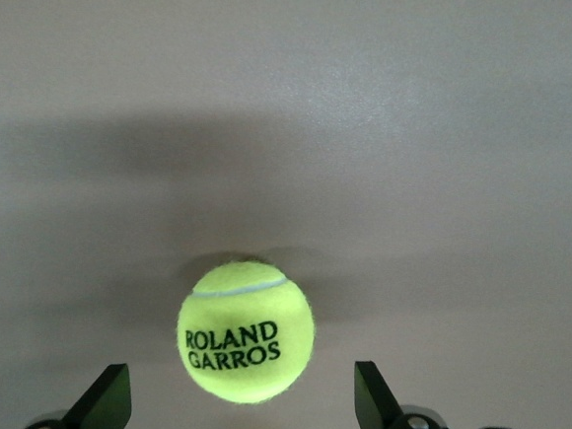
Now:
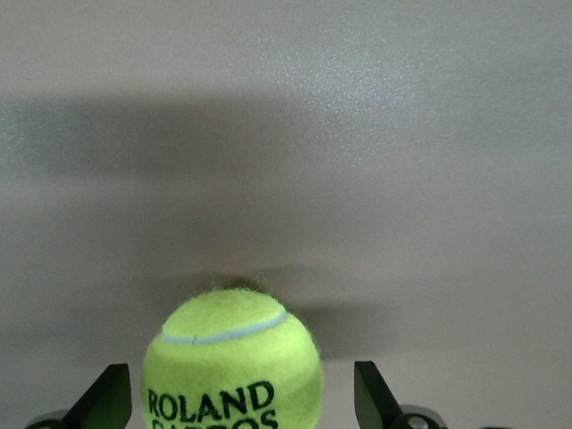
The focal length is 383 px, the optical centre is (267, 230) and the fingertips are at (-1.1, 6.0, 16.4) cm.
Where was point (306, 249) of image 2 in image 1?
[303, 232]
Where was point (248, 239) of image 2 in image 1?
[256, 224]
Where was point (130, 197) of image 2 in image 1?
[152, 195]
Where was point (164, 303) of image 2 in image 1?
[190, 275]
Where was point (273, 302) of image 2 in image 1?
[277, 270]
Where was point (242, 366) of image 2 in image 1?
[255, 310]
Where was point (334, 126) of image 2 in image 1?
[323, 138]
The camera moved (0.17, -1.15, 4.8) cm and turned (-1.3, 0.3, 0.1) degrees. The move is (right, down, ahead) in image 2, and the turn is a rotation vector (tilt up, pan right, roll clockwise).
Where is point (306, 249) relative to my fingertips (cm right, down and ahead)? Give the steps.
In image 1: (303, 232)
Lens distortion: small
Corrected for the turn = (303, 232) rotated by (1.3, -0.3, -0.1) degrees = (301, 223)
Disparity in y = 223 - 249 = -26 px
Pixels from centre = 223 - 230 = -7 px
Depth = (focal length * move down - pixels from centre * move ahead) / disparity = (383 * (-1.15) - (-7) * 4.8) / (-26) = (-440.45 - (-33.6)) / (-26) = -406.85 / (-26) = 15.6 cm
Right of the camera = (x - centre x) * depth / focal length = (306 - 267) * 15.6 / 383 = 1.6 cm
Down from the camera = (y - centre y) * depth / focal length = (249 - 230) * 15.6 / 383 = 0.8 cm
Offset = (right, down, depth) - fingertips = (1.6, 0.8, 15.6) - (-1.1, 6.0, 16.4) = (2.7, -5.2, -0.8) cm
Between the fingers? no
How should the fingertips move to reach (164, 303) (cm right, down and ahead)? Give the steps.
In image 1: (190, 275)
Lens distortion: small
Corrected for the turn = (190, 275) rotated by (1.3, -0.3, -0.1) degrees = (188, 266)
Disparity in y = 266 - 303 = -37 px
Pixels from centre = 266 - 230 = 36 px
Depth = (focal length * move down - pixels from centre * move ahead) / disparity = (383 * (-1.15) - 36 * 4.8) / (-37) = (-440.45 - 172.8) / (-37) = -613.25 / (-37) = 16.6 cm
Right of the camera = (x - centre x) * depth / focal length = (164 - 267) * 16.6 / 383 = -4.5 cm
Down from the camera = (y - centre y) * depth / focal length = (303 - 230) * 16.6 / 383 = 3.2 cm
Offset = (right, down, depth) - fingertips = (-4.5, 3.2, 16.6) - (-1.1, 6.0, 16.4) = (-3.4, -2.8, 0.2) cm
Between the fingers? no
